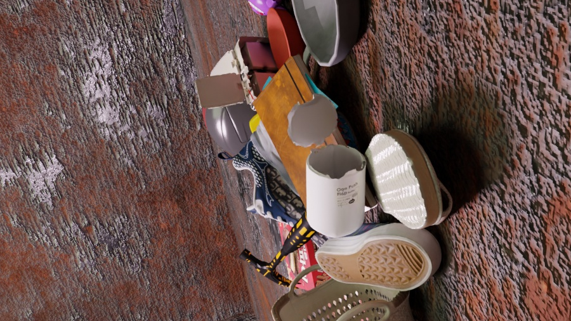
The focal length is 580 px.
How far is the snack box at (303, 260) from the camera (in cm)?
108.6
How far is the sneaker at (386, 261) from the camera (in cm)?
75.9
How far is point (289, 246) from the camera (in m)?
0.946
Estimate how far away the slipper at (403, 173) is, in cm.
64.2
